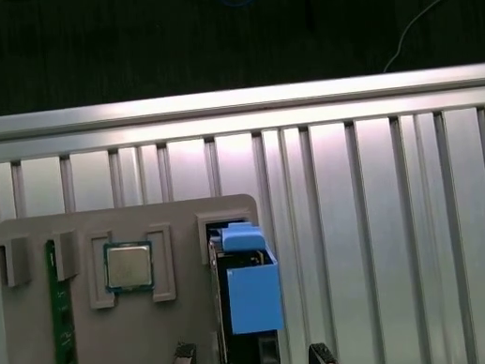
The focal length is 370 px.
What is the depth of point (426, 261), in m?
0.312
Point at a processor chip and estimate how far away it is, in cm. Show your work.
Position in the image: (128, 265)
Endpoints: (127, 243), (130, 290)
Size in the image = √((130 - 127)² + (290 - 243)²) = 47 px
Real size ≈ 3.6 cm
Distance = focal length · real size / size in the image = 370 · 3.6 / 47 = 28.3 cm
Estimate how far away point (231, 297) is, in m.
0.146
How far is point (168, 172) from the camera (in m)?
0.305
